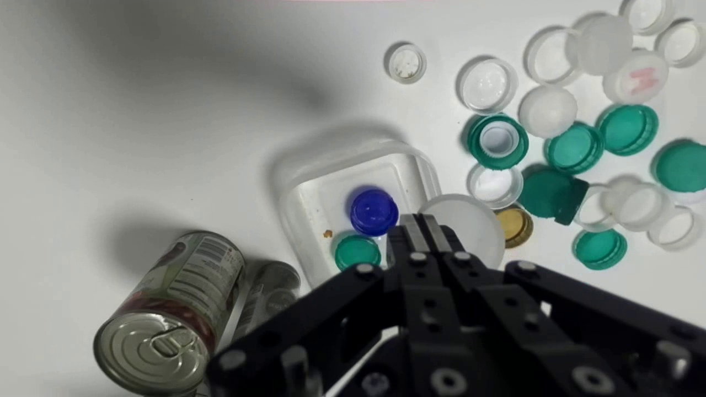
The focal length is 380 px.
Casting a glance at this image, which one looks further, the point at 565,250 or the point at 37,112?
the point at 565,250

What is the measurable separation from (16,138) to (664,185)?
0.522 m

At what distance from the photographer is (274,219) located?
1.074 feet

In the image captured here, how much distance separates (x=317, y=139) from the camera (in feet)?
0.982

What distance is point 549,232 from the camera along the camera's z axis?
0.334 metres

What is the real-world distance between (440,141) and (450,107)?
2.7 centimetres

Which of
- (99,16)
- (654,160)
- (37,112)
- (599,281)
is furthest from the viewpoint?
(599,281)

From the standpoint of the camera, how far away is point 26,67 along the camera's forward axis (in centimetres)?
27.6

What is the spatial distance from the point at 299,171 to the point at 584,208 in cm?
24.6

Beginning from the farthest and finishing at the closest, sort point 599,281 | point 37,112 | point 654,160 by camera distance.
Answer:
1. point 599,281
2. point 654,160
3. point 37,112

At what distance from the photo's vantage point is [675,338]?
89 mm

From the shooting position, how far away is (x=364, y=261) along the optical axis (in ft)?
1.088

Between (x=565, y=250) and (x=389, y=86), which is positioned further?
(x=565, y=250)

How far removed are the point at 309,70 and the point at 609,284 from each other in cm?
33.6

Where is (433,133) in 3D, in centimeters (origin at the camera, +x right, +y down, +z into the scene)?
(6.8, -5.1, 29.8)

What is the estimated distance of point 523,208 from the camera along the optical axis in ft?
1.054

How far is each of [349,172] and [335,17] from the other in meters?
0.116

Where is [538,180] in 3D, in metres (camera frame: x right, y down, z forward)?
(0.152, -0.014, 0.300)

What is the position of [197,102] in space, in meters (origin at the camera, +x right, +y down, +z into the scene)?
(-0.114, -0.072, 0.287)

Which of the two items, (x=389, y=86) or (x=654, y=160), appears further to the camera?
(x=654, y=160)

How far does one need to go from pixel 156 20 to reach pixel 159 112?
0.064 m

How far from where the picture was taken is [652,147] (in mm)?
305

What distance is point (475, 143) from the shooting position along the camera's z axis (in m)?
0.290
